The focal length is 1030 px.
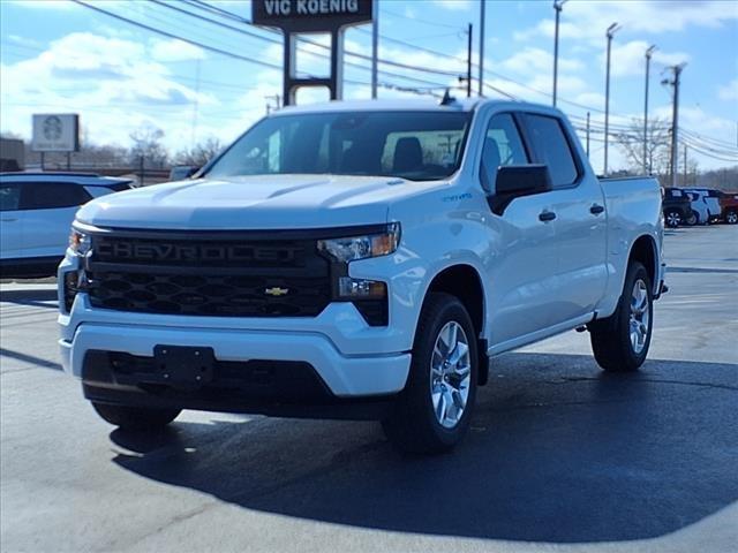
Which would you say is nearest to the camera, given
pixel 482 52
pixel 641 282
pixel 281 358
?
pixel 281 358

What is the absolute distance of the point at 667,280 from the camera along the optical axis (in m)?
20.0

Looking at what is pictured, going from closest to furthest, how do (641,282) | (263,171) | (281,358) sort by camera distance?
1. (281,358)
2. (263,171)
3. (641,282)

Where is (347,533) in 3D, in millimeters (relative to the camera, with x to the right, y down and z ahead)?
(-98, 1190, 4738)

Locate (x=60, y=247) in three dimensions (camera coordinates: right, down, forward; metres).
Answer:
(-4.93, -0.47, 16.41)

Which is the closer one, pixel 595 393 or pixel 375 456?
pixel 375 456

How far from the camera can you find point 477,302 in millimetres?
6324

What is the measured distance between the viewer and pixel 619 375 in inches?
340

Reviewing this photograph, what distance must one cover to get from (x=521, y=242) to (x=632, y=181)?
8.45 ft

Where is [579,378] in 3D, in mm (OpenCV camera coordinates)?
(1746, 847, 8516)

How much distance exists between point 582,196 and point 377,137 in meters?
1.83

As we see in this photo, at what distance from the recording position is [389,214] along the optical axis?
5.34 meters

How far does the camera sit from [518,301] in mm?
6758

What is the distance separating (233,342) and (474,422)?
2.27m

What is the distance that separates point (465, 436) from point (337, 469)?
91 centimetres

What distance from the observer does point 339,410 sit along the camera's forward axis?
5.30m

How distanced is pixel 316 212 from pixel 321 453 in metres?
1.63

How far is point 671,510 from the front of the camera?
5.01m

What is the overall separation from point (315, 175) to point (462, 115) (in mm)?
1081

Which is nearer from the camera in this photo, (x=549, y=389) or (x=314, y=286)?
(x=314, y=286)

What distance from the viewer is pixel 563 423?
6809 mm

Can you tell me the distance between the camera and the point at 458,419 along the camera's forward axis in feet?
19.8

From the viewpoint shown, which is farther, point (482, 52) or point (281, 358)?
point (482, 52)
